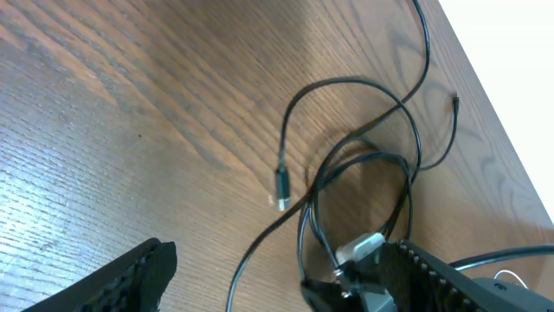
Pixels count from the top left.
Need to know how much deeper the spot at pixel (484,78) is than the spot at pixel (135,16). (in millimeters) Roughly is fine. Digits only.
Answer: 263
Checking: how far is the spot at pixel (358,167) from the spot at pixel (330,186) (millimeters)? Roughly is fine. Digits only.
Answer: 49
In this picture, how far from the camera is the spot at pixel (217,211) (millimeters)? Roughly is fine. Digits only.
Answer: 261
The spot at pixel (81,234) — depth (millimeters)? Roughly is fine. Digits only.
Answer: 207
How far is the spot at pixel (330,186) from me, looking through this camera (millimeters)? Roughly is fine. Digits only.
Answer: 330
